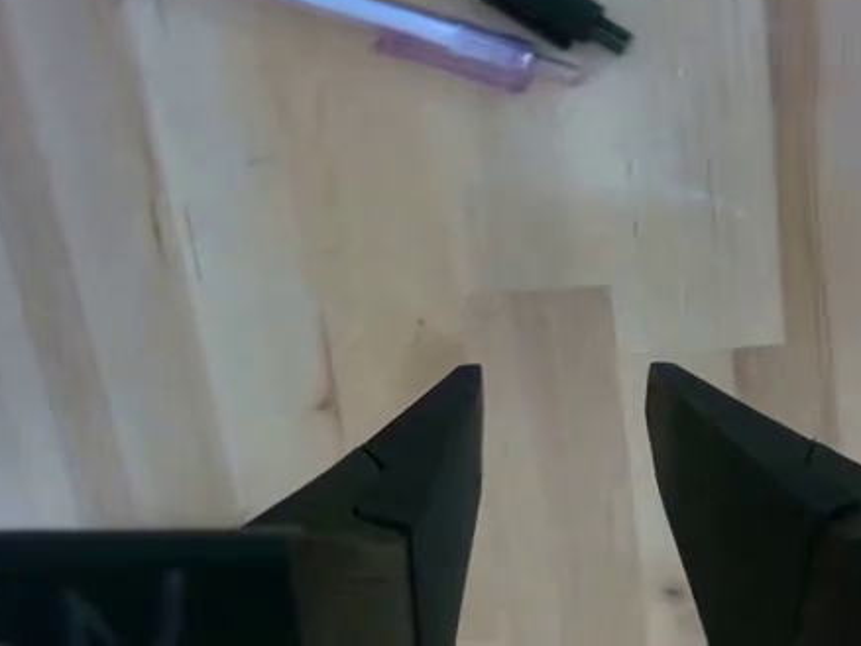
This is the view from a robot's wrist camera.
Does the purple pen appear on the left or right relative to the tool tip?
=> left
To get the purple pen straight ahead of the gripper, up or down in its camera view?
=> up
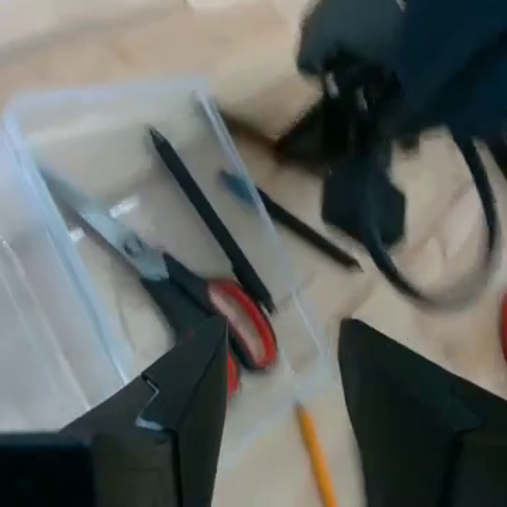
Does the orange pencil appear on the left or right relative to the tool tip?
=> right
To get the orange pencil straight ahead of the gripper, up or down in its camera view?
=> down
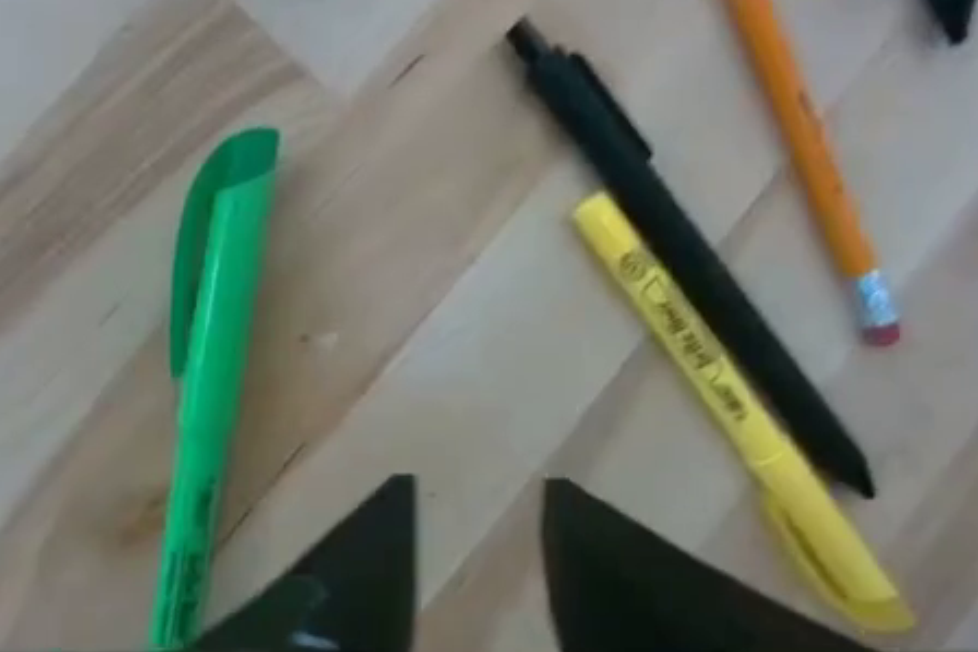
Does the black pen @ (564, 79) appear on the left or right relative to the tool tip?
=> right
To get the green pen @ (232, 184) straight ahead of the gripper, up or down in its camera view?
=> up
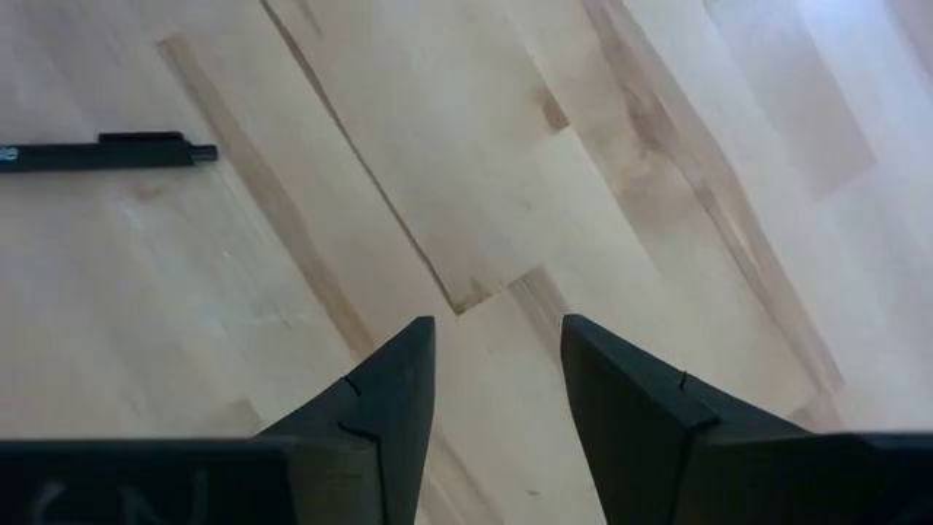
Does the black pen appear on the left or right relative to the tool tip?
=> left
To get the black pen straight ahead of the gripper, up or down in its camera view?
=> up
